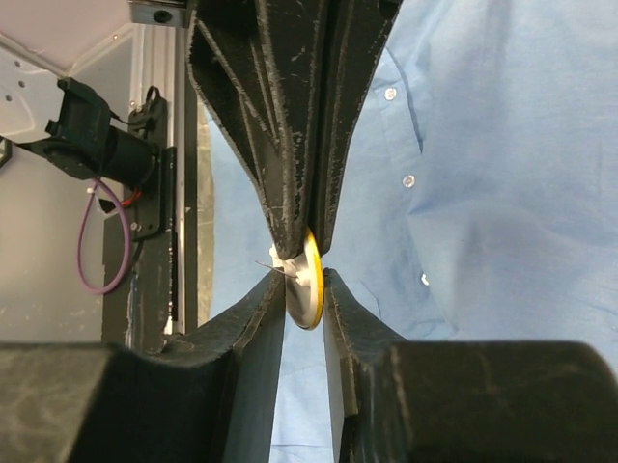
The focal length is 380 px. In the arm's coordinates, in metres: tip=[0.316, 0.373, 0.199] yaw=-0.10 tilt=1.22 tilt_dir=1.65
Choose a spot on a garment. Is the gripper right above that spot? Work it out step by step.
Garment: at (479, 195)
Where the gripper would land: (412, 311)
Error right in the image ≈ 0.061 m
Error up in the image ≈ 0.083 m
Image right, in the arm's axes = (cos(yaw), sin(yaw)) = (cos(-0.10), sin(-0.10)) = (0.995, -0.100)
Image up, in the arm's axes = (-sin(yaw), cos(yaw)) = (0.100, 0.995)
Move = error right × image right + error up × image up = 0.061 × (0.995, -0.100) + 0.083 × (0.100, 0.995) = (0.069, 0.076) m
Target = tip + move = (0.316, 0.373) + (0.069, 0.076) = (0.385, 0.449) m
Distance to move = √(0.069² + 0.076²) = 0.103 m
Lined up (within 0.02 m)? 0.103 ≥ 0.02, so no
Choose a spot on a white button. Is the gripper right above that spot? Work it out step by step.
White button: at (391, 92)
Where the gripper would land: (412, 311)
Error right in the image ≈ -0.002 m
Error up in the image ≈ 0.200 m
Image right, in the arm's axes = (cos(yaw), sin(yaw)) = (cos(-0.10), sin(-0.10)) = (0.995, -0.100)
Image up, in the arm's axes = (-sin(yaw), cos(yaw)) = (0.100, 0.995)
Move = error right × image right + error up × image up = -0.002 × (0.995, -0.100) + 0.200 × (0.100, 0.995) = (0.018, 0.199) m
Target = tip + move = (0.316, 0.373) + (0.018, 0.199) = (0.334, 0.572) m
Distance to move = √(0.018² + 0.199²) = 0.200 m
Lined up (within 0.02 m)? 0.200 ≥ 0.02, so no
